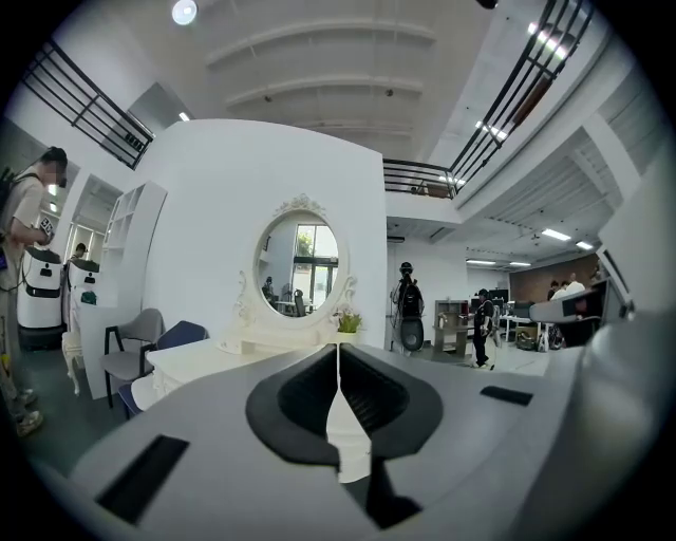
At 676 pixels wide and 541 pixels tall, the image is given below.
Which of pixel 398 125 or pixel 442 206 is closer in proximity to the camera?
pixel 442 206

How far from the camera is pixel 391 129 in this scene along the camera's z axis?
3.827 m

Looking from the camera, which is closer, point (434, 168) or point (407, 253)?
point (434, 168)

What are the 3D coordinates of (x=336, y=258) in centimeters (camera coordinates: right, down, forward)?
(0.0, -5.5, 82.4)

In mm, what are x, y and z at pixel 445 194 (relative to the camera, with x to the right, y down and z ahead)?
(2268, -1545, 2792)

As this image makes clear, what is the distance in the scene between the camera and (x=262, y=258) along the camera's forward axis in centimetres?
88.3

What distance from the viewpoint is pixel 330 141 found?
0.996 m

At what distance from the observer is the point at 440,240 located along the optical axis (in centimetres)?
352.4

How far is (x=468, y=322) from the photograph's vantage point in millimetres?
3278

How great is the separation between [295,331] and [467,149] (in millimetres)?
4054

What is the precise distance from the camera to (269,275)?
2.854ft

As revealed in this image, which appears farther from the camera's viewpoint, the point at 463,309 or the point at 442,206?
the point at 463,309

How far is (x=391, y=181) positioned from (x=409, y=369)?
11.286 ft

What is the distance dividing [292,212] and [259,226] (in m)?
0.208

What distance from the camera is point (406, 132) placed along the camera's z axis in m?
3.799

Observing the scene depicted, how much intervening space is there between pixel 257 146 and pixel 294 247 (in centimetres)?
96.2

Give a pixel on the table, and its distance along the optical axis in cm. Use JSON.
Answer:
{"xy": [202, 360], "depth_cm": 49.8}

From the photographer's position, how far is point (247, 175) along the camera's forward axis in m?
0.965
